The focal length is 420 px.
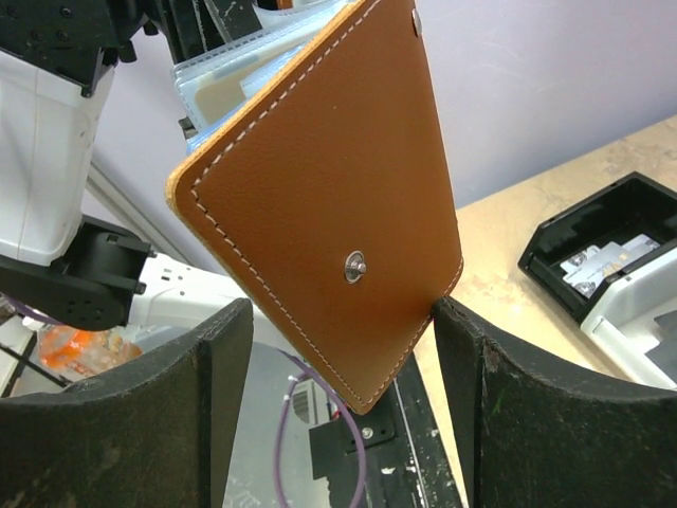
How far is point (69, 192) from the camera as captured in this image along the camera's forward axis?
320 millimetres

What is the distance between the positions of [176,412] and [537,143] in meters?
0.76

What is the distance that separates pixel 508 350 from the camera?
0.09m

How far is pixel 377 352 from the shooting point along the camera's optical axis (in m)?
0.13

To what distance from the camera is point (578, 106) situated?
672 millimetres

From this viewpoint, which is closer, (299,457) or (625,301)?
(625,301)

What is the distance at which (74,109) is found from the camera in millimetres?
267

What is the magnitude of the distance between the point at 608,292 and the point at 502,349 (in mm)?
429

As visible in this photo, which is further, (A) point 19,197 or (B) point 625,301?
(B) point 625,301

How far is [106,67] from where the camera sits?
26.5 cm

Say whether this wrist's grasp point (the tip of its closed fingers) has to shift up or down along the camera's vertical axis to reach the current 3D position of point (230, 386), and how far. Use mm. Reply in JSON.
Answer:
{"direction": "down", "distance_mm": 20}

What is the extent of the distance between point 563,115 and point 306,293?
728 millimetres

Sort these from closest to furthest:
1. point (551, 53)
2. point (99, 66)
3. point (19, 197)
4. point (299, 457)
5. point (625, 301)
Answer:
1. point (99, 66)
2. point (19, 197)
3. point (625, 301)
4. point (299, 457)
5. point (551, 53)

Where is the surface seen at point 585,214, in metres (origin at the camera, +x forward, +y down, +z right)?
(0.537, -0.059, 0.313)

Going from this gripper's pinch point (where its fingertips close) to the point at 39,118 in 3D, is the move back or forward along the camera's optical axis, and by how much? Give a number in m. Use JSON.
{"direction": "forward", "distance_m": 0.118}

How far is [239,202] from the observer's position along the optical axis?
8.4cm

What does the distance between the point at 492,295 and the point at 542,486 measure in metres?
0.54

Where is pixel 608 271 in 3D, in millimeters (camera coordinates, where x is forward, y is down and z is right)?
(519, 15, 332)

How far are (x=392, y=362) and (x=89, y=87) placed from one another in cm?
25.4

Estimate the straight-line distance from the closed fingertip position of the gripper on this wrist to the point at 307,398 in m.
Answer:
0.48

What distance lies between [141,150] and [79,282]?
0.32 m

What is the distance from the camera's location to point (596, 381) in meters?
0.07

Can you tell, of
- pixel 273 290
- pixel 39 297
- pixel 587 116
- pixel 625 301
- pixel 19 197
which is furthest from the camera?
pixel 587 116

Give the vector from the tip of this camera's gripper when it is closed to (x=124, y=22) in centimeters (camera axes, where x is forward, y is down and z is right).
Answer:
(8.7, -15.2, -12.6)

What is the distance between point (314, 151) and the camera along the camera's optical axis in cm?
9.2

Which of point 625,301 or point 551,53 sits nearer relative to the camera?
point 625,301

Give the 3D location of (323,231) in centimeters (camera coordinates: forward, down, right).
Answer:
(10.0, -0.7, -0.5)
